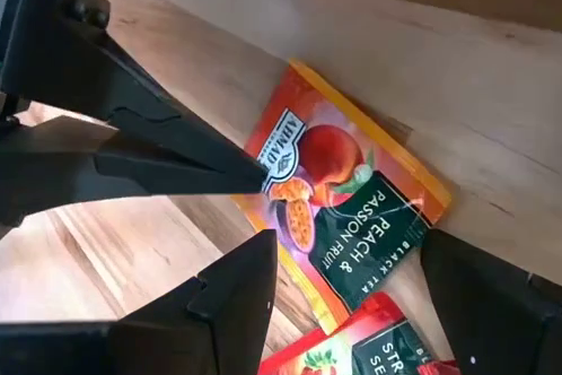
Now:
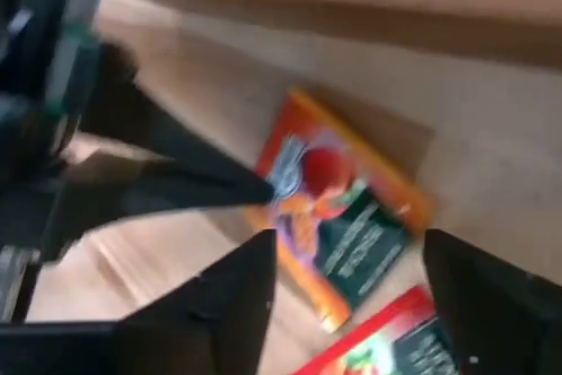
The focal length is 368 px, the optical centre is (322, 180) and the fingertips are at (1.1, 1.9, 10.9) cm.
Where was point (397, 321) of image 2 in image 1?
[360, 325]
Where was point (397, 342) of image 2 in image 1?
[358, 346]
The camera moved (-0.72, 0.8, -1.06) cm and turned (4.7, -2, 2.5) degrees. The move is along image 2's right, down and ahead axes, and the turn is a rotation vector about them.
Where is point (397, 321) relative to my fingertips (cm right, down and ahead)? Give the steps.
Same point in image 1: (360, 325)
Lens distortion: small
With the camera's turn undone = (360, 325) rotated by (-4.7, 2, -2.5) degrees = (382, 360)
Shift in y = 360 - 321 = 39 px
Pixels from centre = 360 - 180 = 180 px
Depth = (focal length * move down - pixels from centre * move ahead) / shift = (368 * 0.8 - 180 * (-1.06)) / 39 = (294.4 - (-190.8)) / 39 = 485.2 / 39 = 12.4 cm
Right of the camera = (x - centre x) * depth / focal length = (397 - 322) * 12.4 / 368 = 2.5 cm
Down from the camera = (y - centre y) * depth / focal length = (321 - 180) * 12.4 / 368 = 4.8 cm
From the fingertips = (right, down, depth) - fingertips = (2.5, 4.8, 12.4) - (1.1, 1.9, 10.9) = (1.4, 2.9, 1.5) cm
Is that point where the fingertips would close? no
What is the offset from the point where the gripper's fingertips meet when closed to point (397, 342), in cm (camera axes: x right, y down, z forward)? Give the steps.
Same point in image 1: (358, 346)
Lens distortion: small
With the camera's turn undone = (358, 346) rotated by (-4.7, 2, -2.5) degrees = (381, 383)
Shift in y = 383 - 342 = 41 px
Pixels from centre = 383 - 180 = 203 px
Depth = (focal length * move down - pixels from centre * move ahead) / shift = (368 * 0.8 - 203 * (-1.06)) / 41 = (294.4 - (-215.18)) / 41 = 509.58 / 41 = 12.4 cm
Right of the camera = (x - centre x) * depth / focal length = (397 - 322) * 12.4 / 368 = 2.5 cm
Down from the camera = (y - centre y) * depth / focal length = (342 - 180) * 12.4 / 368 = 5.5 cm
From the fingertips = (right, down, depth) - fingertips = (2.5, 5.5, 12.4) - (1.1, 1.9, 10.9) = (1.4, 3.6, 1.5) cm
Is that point where the fingertips would close? no
